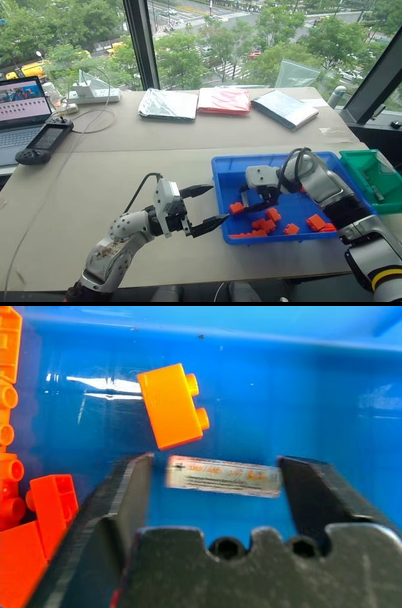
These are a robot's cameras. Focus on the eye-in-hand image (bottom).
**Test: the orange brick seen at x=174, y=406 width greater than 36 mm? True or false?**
False

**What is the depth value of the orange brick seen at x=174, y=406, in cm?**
9.7 cm

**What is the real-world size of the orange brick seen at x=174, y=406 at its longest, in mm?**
31 mm

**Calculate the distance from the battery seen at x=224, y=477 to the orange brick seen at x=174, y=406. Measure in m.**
0.035 m

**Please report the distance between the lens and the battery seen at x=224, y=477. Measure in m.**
0.103 m

